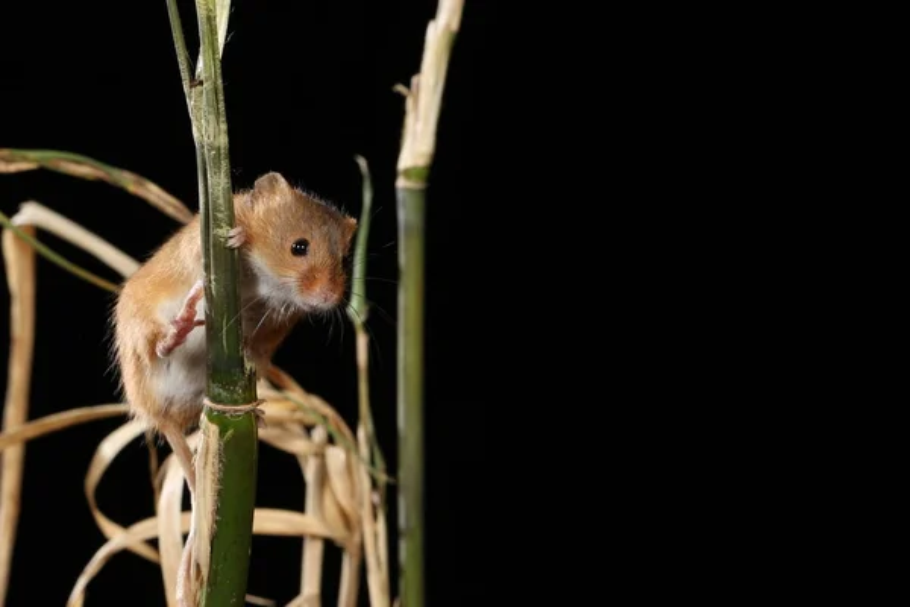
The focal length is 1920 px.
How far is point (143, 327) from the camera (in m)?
0.350
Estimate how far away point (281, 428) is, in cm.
38.3
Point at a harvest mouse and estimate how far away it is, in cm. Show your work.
Location: (267, 289)
Edge pixels: (128, 398), (328, 204)
Size in pixels = sqrt((328 - 128)^2 + (398 - 204)^2) = 279 px
Real size: about 5.0 cm
Distance from the camera = focal length * real size / size in pixels = 1920 * 5.0 / 279 = 34.4 cm
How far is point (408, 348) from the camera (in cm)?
34.8
